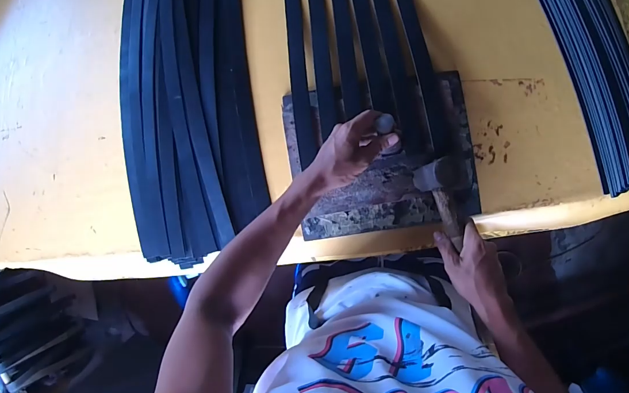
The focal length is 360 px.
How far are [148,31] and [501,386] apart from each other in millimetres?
800

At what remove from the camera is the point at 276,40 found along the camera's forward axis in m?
0.588

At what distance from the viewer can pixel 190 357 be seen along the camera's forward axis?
301 mm

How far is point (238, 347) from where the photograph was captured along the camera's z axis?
117.5cm

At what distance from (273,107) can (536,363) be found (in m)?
0.565

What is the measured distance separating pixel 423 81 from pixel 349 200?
22.8 cm

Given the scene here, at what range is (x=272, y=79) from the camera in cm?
59.3

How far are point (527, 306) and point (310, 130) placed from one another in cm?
122.6

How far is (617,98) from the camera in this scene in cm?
44.6

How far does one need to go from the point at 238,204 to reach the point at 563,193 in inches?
22.65

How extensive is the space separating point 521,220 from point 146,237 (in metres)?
0.691

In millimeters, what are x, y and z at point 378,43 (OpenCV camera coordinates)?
(99, -259, 550)

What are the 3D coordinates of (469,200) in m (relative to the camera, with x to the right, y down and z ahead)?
(0.251, 0.007, 0.537)

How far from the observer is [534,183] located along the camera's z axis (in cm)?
52.4

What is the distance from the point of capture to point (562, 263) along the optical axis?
1228 mm

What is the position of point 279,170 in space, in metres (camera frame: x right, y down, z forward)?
(-0.061, -0.044, 0.601)

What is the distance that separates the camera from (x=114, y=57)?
0.642 m

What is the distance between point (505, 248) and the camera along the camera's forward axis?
119.1cm
